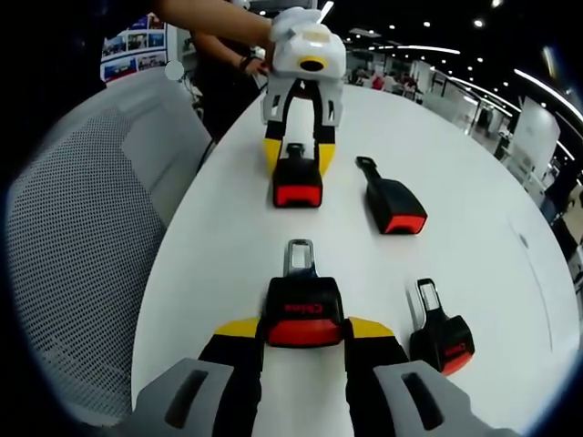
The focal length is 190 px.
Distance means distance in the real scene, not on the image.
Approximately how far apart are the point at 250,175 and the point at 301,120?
25.7cm

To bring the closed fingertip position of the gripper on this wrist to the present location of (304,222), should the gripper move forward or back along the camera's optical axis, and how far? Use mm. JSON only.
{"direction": "forward", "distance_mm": 68}

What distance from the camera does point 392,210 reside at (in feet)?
0.546

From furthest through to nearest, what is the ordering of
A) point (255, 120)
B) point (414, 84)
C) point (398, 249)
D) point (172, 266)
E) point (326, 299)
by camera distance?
point (414, 84) → point (255, 120) → point (398, 249) → point (172, 266) → point (326, 299)

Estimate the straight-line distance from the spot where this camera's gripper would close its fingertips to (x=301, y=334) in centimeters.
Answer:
2.7

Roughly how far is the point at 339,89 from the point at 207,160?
0.224 meters

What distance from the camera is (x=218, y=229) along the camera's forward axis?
18.3 centimetres

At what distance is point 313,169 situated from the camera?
207mm

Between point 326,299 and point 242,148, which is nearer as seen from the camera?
point 326,299

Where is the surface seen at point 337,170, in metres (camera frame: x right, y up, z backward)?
(0.056, 0.077, -0.261)

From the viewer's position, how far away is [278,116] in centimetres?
19.8

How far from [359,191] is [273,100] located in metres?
0.153

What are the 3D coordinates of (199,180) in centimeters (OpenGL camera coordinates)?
(-13.7, 6.2, -23.8)

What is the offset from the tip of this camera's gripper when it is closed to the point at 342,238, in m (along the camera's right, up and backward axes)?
(0.039, 0.050, -0.056)

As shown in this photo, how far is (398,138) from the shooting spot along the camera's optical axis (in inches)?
15.21

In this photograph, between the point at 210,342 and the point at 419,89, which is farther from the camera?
the point at 419,89

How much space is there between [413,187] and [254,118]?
386 mm

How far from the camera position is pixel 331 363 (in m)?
0.107

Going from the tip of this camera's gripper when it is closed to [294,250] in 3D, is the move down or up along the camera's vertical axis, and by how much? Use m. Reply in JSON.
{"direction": "up", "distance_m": 0.040}

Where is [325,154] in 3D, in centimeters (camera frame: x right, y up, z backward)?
(3.4, 8.6, -22.1)

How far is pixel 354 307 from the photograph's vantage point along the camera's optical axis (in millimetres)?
137

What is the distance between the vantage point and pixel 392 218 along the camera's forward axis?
0.544 feet

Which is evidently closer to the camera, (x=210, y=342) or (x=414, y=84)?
(x=210, y=342)

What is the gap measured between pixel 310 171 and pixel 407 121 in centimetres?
59.4

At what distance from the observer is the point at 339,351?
113 millimetres

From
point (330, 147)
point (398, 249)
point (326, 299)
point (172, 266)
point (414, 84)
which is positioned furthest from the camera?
point (414, 84)
